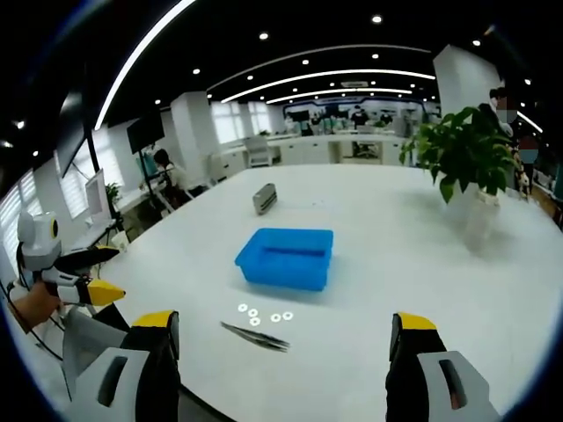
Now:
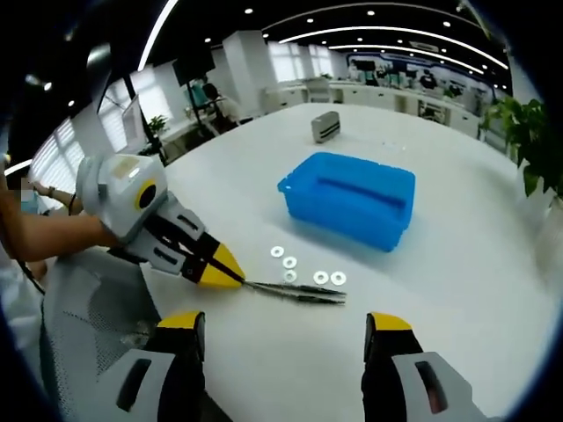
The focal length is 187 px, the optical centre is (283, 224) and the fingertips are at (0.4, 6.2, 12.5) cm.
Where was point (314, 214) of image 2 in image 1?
[263, 277]
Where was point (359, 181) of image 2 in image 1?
[293, 245]
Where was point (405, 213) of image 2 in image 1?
[325, 262]
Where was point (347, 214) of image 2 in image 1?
[285, 273]
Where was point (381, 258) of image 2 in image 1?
[315, 296]
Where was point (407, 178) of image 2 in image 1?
[327, 235]
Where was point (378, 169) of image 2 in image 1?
[306, 233]
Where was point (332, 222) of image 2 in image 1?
[277, 280]
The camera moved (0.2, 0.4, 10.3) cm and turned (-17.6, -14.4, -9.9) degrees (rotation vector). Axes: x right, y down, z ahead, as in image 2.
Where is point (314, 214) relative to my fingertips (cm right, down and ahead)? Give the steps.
Match in image 1: (263, 277)
Lens distortion: small
Without the rotation = (263, 277) rotated by (17.6, 14.4, 9.9) degrees = (307, 218)
Parallax in x = 307 − 314 = -7 px, too small to triangulate
Estimated depth ≈ 23.6 cm
Right of the camera = (x − centre x) × depth / focal length = (314 − 283) × 23.6 / 187 = 3.9 cm
Down from the camera = (y − centre y) × depth / focal length = (214 − 224) × 23.6 / 187 = -1.3 cm
Offset = (right, down, depth) − fingertips = (3.9, -1.3, 23.6) − (0.4, 6.2, 12.5) = (3.5, -7.5, 11.1) cm
Between the fingers? no
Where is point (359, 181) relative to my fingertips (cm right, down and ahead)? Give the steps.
Match in image 1: (293, 245)
Lens distortion: too large to triangulate
Estimated depth ≈ 27.6 cm
Right of the camera ≈ 12.1 cm
Down from the camera ≈ -6.9 cm
Offset = (right, down, depth) − fingertips = (12.1, -6.9, 27.6) − (0.4, 6.2, 12.5) = (11.7, -13.1, 15.1) cm
Between the fingers? no
